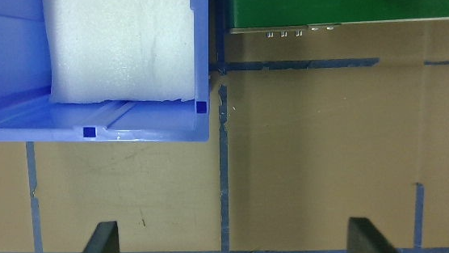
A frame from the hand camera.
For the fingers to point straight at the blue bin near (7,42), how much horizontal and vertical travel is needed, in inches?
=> left 7.7 inches; up 3.3 inches
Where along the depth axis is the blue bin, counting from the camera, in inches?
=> approximately 13.9 inches
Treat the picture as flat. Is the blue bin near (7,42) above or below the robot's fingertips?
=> above
